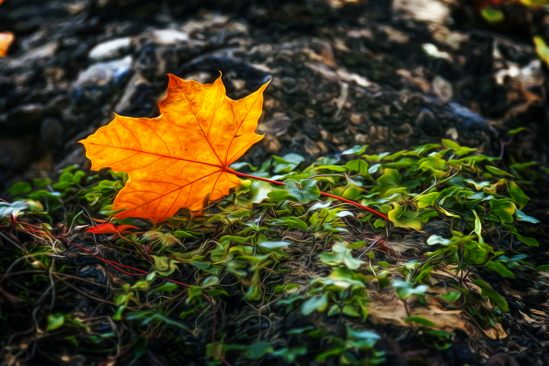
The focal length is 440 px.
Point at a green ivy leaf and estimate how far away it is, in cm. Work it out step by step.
Position in the image: (341, 257)
Edges: (320, 253), (363, 262)
Span in the image = sqrt((363 - 320)^2 + (262 - 253)^2) = 44 px
Real span: about 1.9 cm
Depth = focal length * real span / span in the image = 440 * 1.9 / 44 = 19.0 cm
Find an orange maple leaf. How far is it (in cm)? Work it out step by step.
Position in the image: (178, 148)
Edges: (115, 198), (262, 102)
Span in the image = sqrt((262 - 115)^2 + (198 - 102)^2) = 176 px
Real span: about 9.3 cm
Depth = focal length * real span / span in the image = 440 * 9.3 / 176 = 23.3 cm
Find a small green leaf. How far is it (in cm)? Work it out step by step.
Position in the image: (296, 191)
Edges: (267, 195), (319, 189)
Span in the image = sqrt((319 - 267)^2 + (195 - 189)^2) = 52 px
Real span: about 2.6 cm
Depth = focal length * real span / span in the image = 440 * 2.6 / 52 = 22.0 cm
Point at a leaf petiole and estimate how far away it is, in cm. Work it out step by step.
Position in the image: (323, 194)
Edges: (226, 169), (391, 221)
Span in the image = sqrt((391 - 226)^2 + (221 - 169)^2) = 173 px
Real span: about 9.2 cm
Depth = focal length * real span / span in the image = 440 * 9.2 / 173 = 23.4 cm
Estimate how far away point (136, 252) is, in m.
0.226
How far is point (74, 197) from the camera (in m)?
0.277
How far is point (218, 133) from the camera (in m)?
0.235
